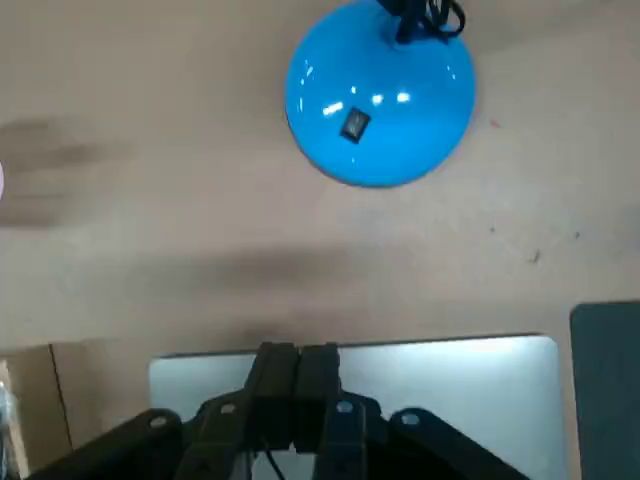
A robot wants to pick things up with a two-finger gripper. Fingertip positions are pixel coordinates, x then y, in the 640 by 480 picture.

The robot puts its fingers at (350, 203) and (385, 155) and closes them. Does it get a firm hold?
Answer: No

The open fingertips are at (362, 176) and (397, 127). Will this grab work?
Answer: No

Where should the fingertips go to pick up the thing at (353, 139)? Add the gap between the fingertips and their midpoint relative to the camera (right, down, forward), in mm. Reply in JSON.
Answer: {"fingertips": [[332, 119], [377, 144]], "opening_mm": 37, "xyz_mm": [23, -81, 279]}

